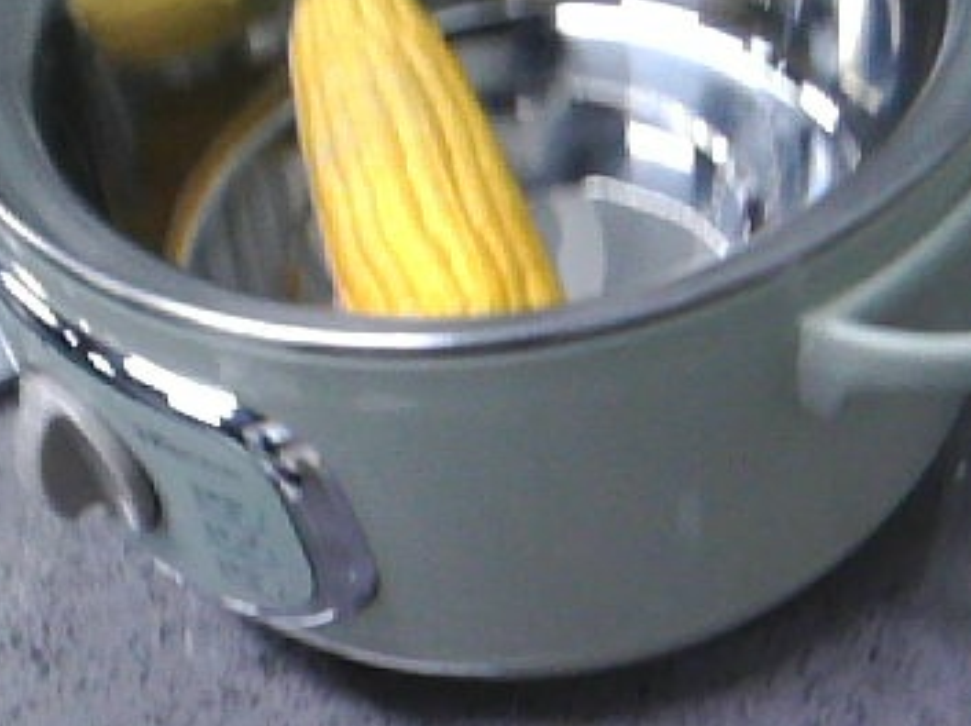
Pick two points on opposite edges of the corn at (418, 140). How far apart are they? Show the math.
True size ≈ 4.4 cm
Endpoints: (307, 170), (491, 121)
Size in pixels = sqrt((491 - 307)^2 + (170 - 121)^2) = 190 px
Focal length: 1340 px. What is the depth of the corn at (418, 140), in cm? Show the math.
Depth = focal length * true size / size in pixels = 1340 * 4.4 / 190 = 31.0 cm
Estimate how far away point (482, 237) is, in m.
0.279
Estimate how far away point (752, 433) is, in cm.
25.2
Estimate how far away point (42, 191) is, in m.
0.258
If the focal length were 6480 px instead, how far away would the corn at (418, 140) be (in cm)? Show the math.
Depth = focal length * true size / size in pixels = 6480 * 4.4 / 190 = 150.1 cm
